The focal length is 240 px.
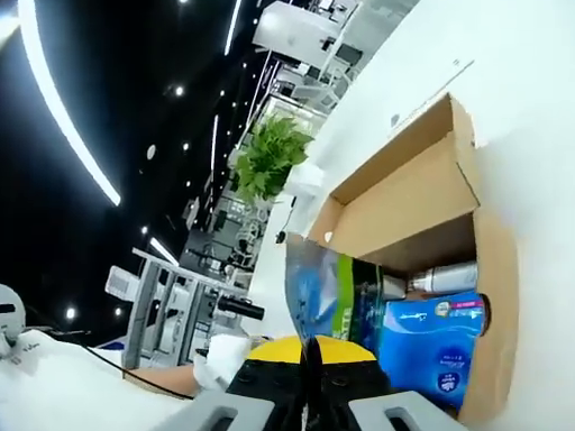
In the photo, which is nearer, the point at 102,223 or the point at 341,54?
the point at 102,223

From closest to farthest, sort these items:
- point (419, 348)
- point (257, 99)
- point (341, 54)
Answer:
point (419, 348)
point (341, 54)
point (257, 99)

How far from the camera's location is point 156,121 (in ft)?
9.667

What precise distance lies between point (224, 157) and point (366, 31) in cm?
523.2

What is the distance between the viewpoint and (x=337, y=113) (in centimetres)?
106.3

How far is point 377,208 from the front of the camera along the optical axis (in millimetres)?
308

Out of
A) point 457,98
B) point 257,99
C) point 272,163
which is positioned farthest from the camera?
point 257,99

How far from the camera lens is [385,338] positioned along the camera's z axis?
8.14 inches

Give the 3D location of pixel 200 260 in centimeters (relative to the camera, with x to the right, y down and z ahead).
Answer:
(-103.2, 52.4, 263.0)

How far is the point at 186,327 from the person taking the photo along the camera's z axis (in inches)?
84.89

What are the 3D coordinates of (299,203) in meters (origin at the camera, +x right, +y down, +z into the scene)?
(0.055, -0.055, 1.110)

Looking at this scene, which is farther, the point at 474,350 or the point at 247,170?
the point at 247,170

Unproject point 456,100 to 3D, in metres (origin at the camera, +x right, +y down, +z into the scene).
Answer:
(0.182, -0.131, 0.188)

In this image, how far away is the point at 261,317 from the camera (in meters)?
1.016

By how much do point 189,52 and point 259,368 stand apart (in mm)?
4200

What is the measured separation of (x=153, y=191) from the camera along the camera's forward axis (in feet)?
11.307

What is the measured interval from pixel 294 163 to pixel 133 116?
9.190 ft

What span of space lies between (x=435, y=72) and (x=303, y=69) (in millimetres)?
5487

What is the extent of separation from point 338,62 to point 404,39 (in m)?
3.715

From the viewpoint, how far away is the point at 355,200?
16.31 inches

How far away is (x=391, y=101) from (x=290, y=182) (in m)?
0.448

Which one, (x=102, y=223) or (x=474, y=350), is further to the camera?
(x=102, y=223)

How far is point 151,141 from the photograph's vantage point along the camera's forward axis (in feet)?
9.845
